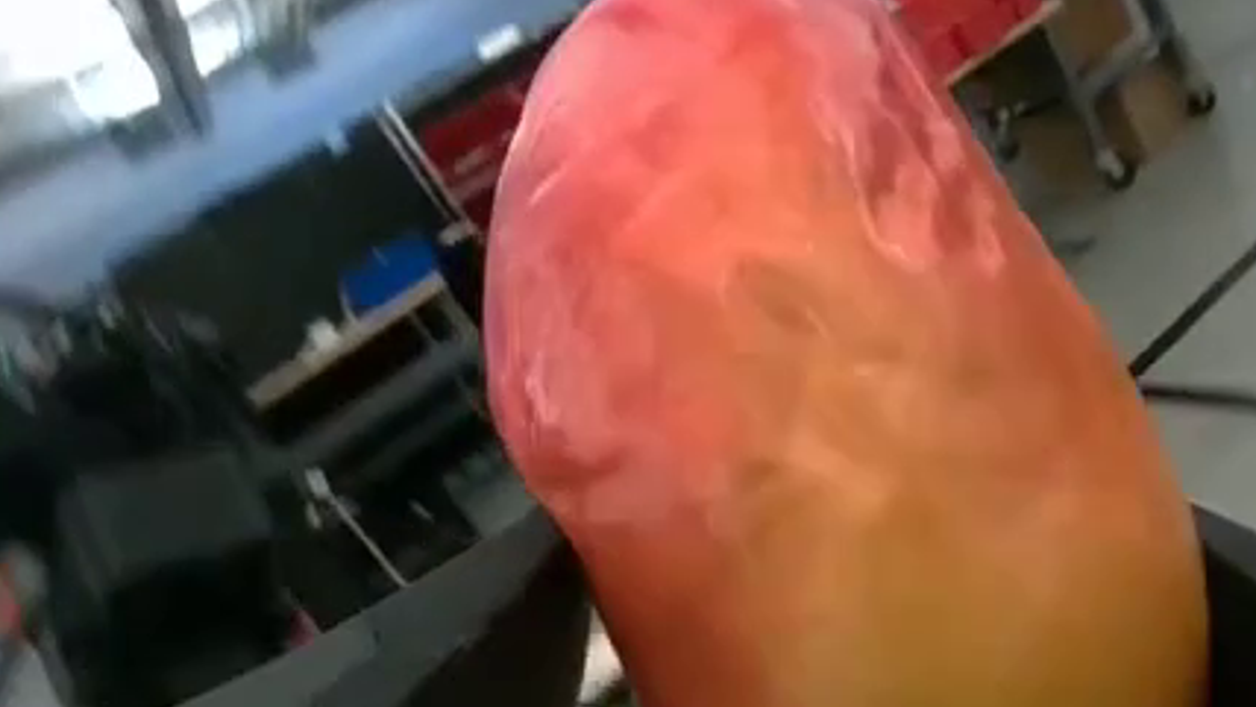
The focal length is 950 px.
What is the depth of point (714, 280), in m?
0.077
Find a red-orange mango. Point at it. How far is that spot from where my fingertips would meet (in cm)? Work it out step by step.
Where the fingertips would meet: pixel (855, 531), depth ≈ 10.9 cm
Red-orange mango: pixel (820, 426), depth ≈ 7.3 cm
Ahead = object depth - fingertip depth = 7.3 - 10.9 = -3.6 cm
Right of the fingertips ≈ -0.6 cm
Down from the fingertips ≈ -1.4 cm
Total distance = √(ahead² + right² + down²) = √((-3.6)² + (-0.6)² + (-1.4)²) = 3.9 cm
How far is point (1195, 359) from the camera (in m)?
2.315
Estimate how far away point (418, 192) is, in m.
4.506
